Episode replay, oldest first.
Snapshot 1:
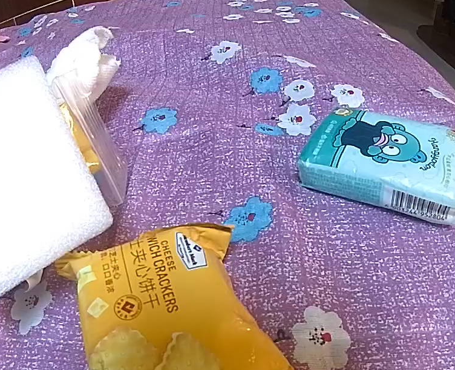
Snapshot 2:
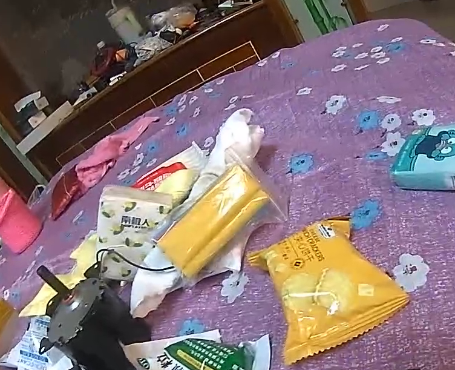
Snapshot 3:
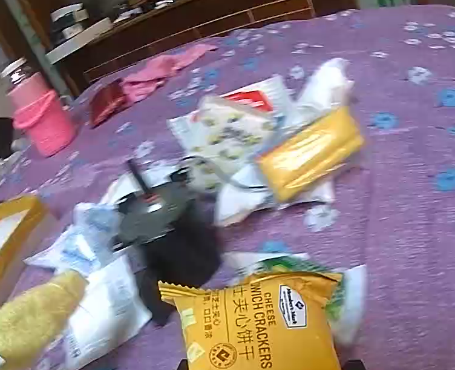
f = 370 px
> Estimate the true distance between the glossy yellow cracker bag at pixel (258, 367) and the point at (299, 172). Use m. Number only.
0.167
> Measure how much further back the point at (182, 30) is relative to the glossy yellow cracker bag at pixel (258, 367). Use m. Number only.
1.174
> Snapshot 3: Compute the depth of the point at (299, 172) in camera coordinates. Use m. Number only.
0.247
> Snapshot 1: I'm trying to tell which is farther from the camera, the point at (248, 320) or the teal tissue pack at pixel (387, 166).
teal tissue pack at pixel (387, 166)
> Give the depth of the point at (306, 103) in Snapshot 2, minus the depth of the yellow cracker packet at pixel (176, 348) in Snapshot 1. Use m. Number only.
0.295
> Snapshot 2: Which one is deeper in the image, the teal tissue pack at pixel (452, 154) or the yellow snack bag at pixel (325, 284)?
teal tissue pack
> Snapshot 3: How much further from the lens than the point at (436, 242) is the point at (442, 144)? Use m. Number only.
0.065
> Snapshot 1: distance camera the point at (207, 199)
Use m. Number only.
0.167
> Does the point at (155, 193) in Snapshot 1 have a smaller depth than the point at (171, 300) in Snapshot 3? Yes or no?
No
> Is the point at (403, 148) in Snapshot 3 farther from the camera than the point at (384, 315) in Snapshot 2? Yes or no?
Yes
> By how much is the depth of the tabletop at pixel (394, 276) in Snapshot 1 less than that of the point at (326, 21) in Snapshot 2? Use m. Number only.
1.138
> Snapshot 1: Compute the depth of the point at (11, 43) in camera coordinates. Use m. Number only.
0.456
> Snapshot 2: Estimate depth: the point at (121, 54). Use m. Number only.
1.318
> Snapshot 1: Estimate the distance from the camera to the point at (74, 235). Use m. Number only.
0.117
